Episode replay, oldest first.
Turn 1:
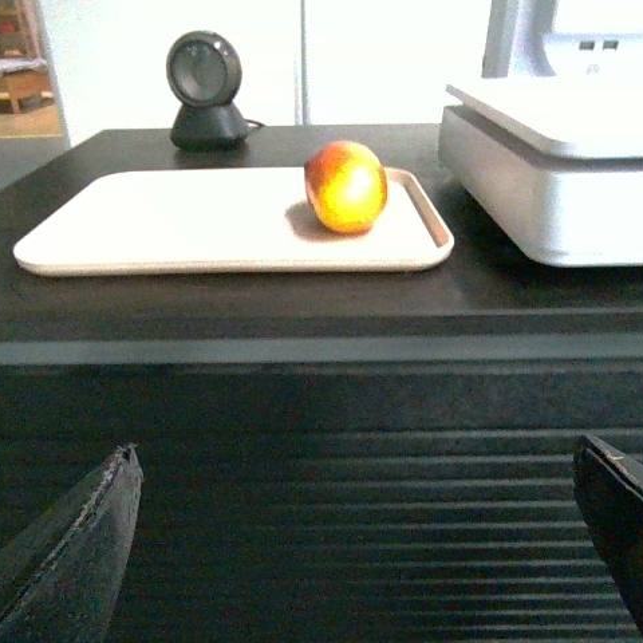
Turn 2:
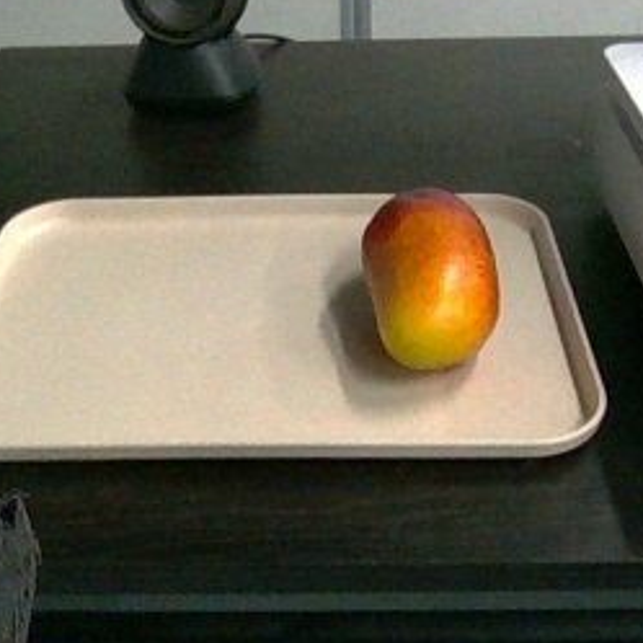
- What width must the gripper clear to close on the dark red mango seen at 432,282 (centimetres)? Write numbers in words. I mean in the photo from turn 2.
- Six centimetres
